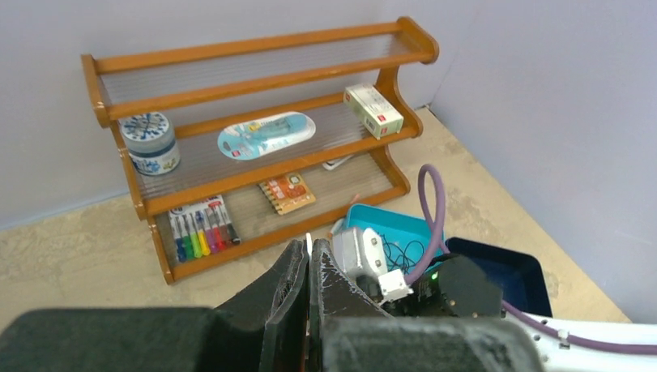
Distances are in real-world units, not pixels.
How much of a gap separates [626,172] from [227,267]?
2.413 ft

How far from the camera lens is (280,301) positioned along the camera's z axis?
0.081 metres

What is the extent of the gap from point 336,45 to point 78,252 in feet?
1.770

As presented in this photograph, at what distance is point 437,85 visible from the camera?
932 millimetres

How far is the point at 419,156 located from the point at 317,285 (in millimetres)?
784

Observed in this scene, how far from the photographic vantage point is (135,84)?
1.412 ft

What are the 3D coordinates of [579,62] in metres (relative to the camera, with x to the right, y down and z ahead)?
(0.466, -0.228, 0.639)

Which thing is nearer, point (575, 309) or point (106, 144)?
point (106, 144)

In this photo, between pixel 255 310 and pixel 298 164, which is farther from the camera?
pixel 298 164

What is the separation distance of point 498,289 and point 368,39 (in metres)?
0.444

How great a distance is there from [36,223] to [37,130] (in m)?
0.196

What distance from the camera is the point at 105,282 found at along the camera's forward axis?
0.548 m

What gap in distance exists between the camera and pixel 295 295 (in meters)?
0.085

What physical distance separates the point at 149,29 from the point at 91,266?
0.381 m

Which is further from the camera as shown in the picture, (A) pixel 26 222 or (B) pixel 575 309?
(B) pixel 575 309

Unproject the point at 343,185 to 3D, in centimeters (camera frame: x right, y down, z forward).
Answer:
(3.1, -0.1, 74.4)

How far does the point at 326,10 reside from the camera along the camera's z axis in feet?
1.859

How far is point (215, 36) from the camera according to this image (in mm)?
506

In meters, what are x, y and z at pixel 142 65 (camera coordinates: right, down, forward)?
(-0.234, -0.151, 0.435)

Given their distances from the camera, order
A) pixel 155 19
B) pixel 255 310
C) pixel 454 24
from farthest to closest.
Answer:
pixel 454 24 > pixel 155 19 > pixel 255 310

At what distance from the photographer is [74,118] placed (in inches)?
19.57

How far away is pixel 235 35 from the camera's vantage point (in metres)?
0.517

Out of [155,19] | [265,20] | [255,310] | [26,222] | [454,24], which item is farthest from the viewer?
[454,24]
